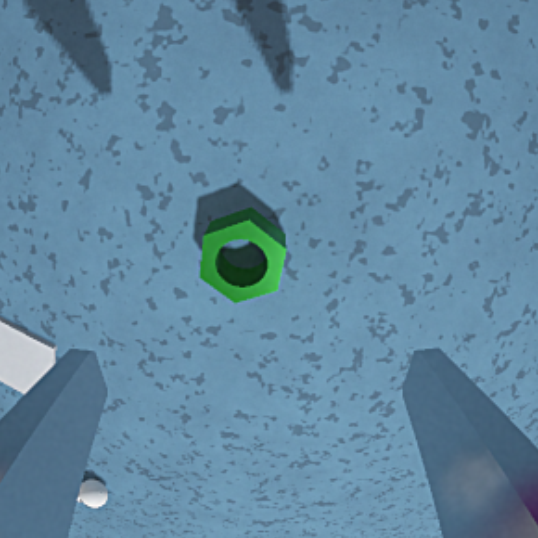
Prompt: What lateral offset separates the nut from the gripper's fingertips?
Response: Left by 10 mm.

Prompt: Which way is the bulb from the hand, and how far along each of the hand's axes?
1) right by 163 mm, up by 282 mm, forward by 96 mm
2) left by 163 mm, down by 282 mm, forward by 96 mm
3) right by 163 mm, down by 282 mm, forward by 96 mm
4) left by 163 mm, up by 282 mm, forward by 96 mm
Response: 2

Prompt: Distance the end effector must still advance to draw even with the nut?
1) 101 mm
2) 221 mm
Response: 1

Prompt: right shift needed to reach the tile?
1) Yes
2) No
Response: 2

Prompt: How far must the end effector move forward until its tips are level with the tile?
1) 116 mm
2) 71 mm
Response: 1

